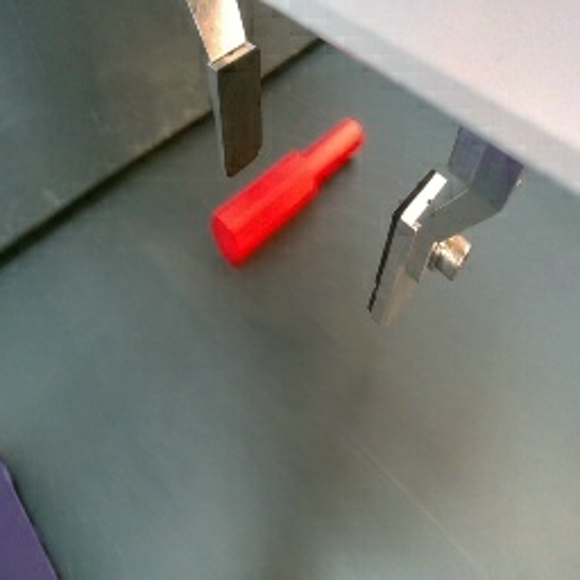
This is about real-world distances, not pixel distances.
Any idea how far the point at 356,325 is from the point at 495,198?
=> ~8.4 cm
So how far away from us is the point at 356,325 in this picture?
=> ~16.5 cm
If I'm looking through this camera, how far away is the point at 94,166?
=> ~19.1 cm
